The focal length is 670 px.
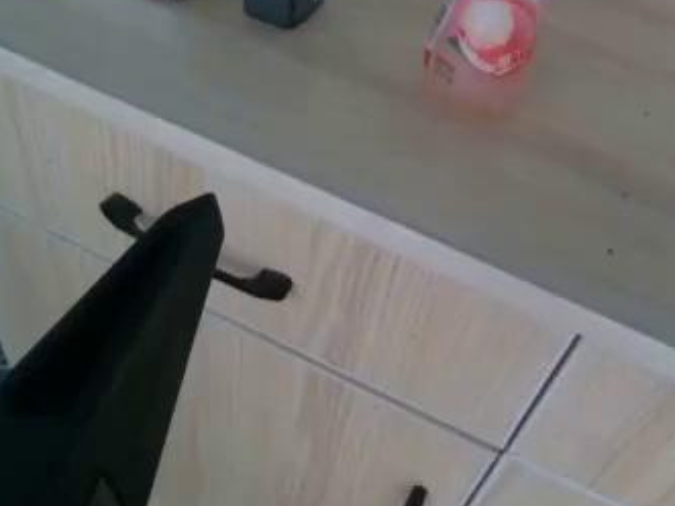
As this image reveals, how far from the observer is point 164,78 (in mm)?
420

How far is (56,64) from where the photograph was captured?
412 mm

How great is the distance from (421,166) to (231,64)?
0.138m

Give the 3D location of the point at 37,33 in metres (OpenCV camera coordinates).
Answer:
(-0.175, -0.130, 0.426)

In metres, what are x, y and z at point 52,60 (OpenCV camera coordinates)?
(-0.162, -0.111, 0.413)

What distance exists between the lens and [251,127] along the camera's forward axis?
0.407 m

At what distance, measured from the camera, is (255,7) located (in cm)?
46.2

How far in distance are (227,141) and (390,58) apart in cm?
14.6

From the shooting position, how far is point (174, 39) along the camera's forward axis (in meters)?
0.447

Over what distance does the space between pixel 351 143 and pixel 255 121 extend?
0.058 meters

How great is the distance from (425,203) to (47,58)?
0.234 m

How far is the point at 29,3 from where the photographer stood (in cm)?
44.4

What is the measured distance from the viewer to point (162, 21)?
455mm

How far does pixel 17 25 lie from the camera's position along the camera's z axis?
1.406ft

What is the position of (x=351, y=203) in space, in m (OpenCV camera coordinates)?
(0.010, -0.028, 0.384)

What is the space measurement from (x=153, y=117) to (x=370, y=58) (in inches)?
6.12

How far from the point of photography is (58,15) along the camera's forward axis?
1.447ft
